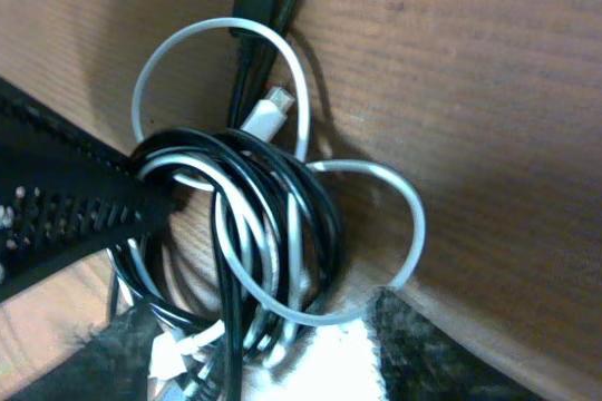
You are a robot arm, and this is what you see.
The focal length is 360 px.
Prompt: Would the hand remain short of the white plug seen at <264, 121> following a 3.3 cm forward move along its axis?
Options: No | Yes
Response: Yes

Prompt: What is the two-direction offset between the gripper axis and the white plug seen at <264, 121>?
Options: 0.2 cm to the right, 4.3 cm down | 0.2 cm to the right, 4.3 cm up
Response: 0.2 cm to the right, 4.3 cm up

